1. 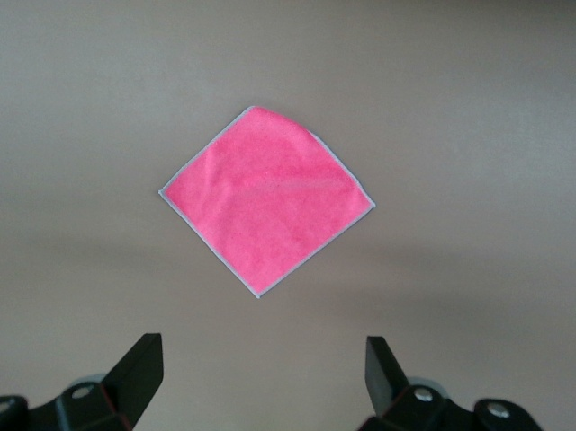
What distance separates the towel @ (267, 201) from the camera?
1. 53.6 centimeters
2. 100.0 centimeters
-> 1. 53.6 centimeters
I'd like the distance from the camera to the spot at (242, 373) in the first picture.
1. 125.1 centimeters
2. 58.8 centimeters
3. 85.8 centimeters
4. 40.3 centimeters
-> 2. 58.8 centimeters
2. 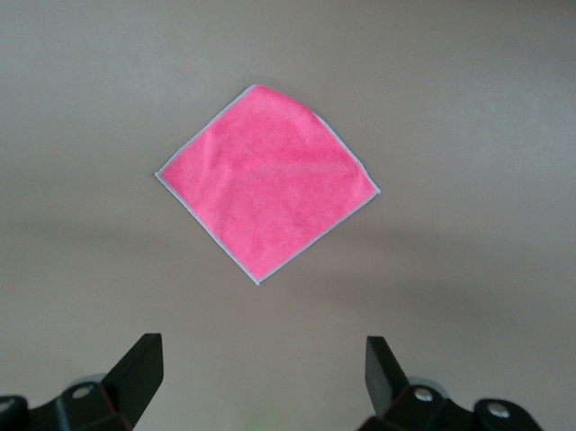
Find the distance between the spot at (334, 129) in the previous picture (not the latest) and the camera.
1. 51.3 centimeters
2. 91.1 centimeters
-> 1. 51.3 centimeters
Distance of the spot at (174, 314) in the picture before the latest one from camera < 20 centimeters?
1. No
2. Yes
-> 1. No
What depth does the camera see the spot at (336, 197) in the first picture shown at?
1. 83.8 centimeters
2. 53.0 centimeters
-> 2. 53.0 centimeters
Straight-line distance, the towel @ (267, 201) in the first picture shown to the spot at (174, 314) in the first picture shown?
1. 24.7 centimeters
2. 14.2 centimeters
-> 1. 24.7 centimeters
